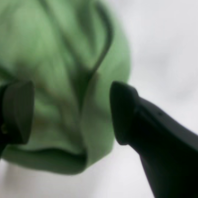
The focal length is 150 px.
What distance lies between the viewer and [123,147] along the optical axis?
17.3cm

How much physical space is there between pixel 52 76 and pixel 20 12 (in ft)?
0.187

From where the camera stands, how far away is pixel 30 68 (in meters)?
0.119

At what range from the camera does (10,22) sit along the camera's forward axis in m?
0.111

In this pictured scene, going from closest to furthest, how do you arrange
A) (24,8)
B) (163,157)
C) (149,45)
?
(163,157) → (24,8) → (149,45)

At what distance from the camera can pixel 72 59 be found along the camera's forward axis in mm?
122

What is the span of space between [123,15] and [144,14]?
0.79 inches

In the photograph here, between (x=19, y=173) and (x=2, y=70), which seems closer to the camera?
(x=2, y=70)

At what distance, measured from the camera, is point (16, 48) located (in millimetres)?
115

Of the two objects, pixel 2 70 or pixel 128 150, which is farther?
pixel 128 150

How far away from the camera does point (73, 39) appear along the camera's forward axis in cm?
11.9

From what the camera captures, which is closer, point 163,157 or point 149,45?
point 163,157

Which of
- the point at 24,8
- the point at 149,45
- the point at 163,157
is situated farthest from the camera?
the point at 149,45

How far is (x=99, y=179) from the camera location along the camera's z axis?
175mm

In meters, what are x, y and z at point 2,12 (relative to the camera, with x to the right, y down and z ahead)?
(-0.077, -0.070, 0.109)

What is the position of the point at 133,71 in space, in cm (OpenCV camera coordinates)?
(3.3, -2.8, 16.0)

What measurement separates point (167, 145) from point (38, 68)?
104 mm

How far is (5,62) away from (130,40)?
0.388 ft

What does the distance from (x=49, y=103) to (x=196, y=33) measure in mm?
155

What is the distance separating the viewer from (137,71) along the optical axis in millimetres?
160

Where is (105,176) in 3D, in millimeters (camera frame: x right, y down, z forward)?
(7, 89, 176)

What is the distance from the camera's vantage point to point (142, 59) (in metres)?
0.159

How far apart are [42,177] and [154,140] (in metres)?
0.151
